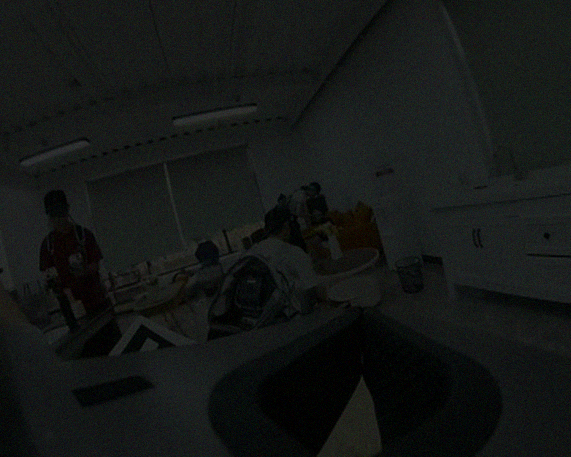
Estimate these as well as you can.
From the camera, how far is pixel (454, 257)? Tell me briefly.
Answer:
From the viewpoint of this photo, pixel (454, 257) is 4.4 ft away.
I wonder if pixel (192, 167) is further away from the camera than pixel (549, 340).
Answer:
yes
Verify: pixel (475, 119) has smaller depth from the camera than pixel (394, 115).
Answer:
yes
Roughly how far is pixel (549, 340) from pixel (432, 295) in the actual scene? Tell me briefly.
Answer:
In the real scene, pixel (549, 340) and pixel (432, 295) are separated by 3.2 ft, point to point.
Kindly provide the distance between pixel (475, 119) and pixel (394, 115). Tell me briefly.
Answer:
Straight-line distance, pixel (475, 119) to pixel (394, 115): 3.0 ft.
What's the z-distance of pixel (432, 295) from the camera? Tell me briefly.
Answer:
Relative to the camera, pixel (432, 295) sits at a depth of 5.5 ft.
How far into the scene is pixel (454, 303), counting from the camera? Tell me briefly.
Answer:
Pixel (454, 303) appears at a camera distance of 4.7 ft.
